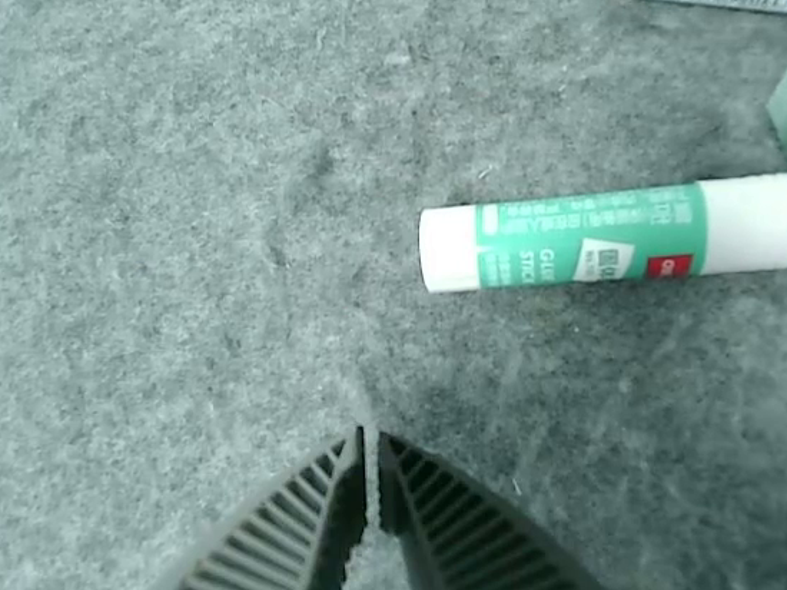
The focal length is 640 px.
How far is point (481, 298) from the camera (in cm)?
15.7
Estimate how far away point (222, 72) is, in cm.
19.0
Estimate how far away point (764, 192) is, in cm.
13.0
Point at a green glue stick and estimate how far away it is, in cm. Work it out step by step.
Pixel: (757, 222)
Edge pixels: (617, 192), (624, 278)
Size in the image = √((624 - 617)² + (278 - 192)²) = 86 px
Physical size ≈ 1.8 cm
Distance = focal length · physical size / size in the image = 640 · 1.8 / 86 = 13.4 cm
